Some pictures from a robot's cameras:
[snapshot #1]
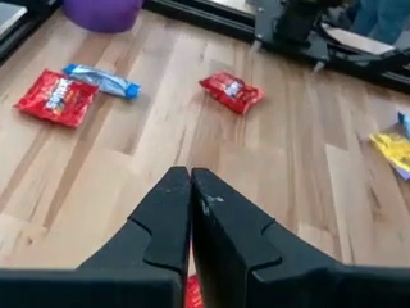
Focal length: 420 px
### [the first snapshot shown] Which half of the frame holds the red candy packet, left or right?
left

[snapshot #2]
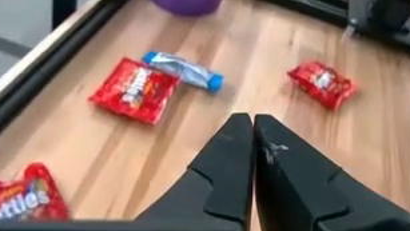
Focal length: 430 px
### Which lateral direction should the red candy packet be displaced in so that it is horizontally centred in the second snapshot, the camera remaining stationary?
right

